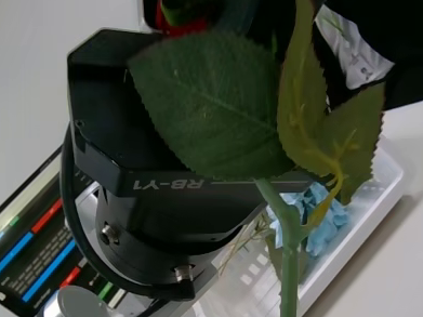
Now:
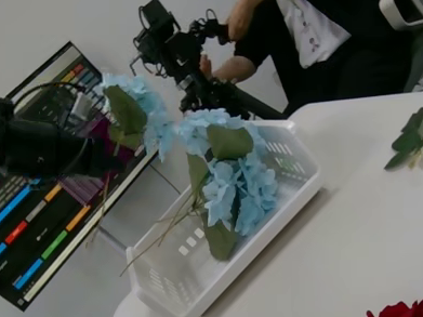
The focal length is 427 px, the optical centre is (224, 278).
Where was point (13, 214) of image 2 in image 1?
[67, 260]
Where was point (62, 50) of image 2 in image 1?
hidden
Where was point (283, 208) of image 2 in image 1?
[362, 220]
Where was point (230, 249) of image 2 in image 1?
[302, 272]
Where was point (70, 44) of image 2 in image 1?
hidden
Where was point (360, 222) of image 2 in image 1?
out of view
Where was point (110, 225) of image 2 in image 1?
hidden
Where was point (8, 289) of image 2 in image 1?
out of view
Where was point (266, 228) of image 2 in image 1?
[346, 243]
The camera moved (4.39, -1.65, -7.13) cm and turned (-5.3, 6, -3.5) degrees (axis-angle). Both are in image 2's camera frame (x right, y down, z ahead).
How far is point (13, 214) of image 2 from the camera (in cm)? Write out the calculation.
In image 1: (67, 260)
Lens distortion: small
Without the rotation = (67, 260) rotated by (5.3, -6, 3.5) degrees = (15, 207)
Parallax in y = 207 - 214 = -7 px, too small to triangulate
Depth by eye ≈ 180.3 cm
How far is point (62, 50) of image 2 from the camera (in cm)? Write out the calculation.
In image 1: hidden, so can't triangulate
Depth by eye ≈ 191.2 cm
